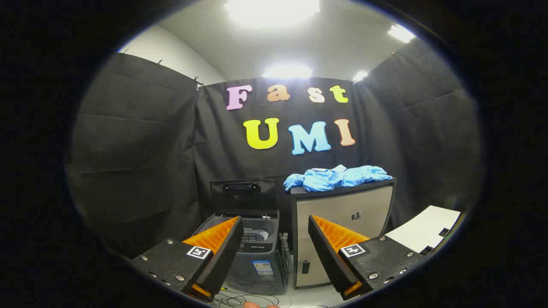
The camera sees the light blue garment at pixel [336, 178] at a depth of 0.4 meters.
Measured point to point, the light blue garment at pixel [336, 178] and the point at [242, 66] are 2.7 meters apart.
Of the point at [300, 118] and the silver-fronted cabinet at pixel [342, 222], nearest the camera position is the silver-fronted cabinet at pixel [342, 222].
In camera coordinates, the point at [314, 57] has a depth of 1.8 meters.
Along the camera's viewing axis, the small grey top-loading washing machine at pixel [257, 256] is 0.4 meters out.
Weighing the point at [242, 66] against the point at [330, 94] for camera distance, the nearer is the point at [330, 94].
